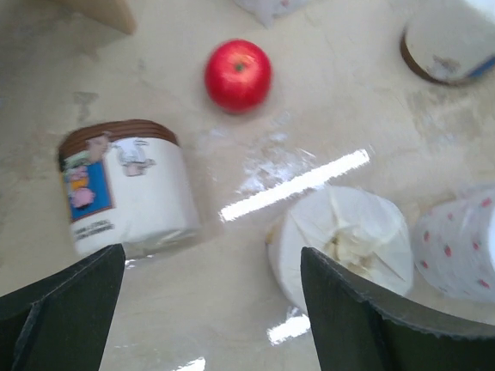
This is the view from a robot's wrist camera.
Query: which way does the red apple need to move to get to the cream-wrapped paper towel roll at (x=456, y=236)? left or right?
Result: right
Query: Would advancing the gripper 22 centimeters along its pointing direction carry the fingertips beyond the point level with the cream-wrapped paper towel roll? Yes or no?
Result: yes
Query: What vertical direction in the picture is the cream-wrapped paper towel roll from the red apple, up or down?
Result: down
